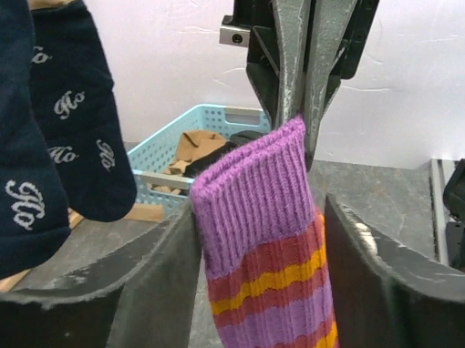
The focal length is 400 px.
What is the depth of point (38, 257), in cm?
24.9
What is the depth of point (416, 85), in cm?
69.5
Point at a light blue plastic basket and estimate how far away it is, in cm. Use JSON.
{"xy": [223, 119], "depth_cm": 83.0}
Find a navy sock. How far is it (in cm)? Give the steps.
Position in the image: (70, 81)
Edge pixels: (54, 8), (101, 221)
Apparent size = sqrt((101 - 54)**2 + (221 - 8)**2) = 218 px
Physical size ~ 18.2 cm
Depth = focal length * physical size / apparent size = 400 * 18.2 / 218 = 33.4 cm
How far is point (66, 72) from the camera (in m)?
0.32
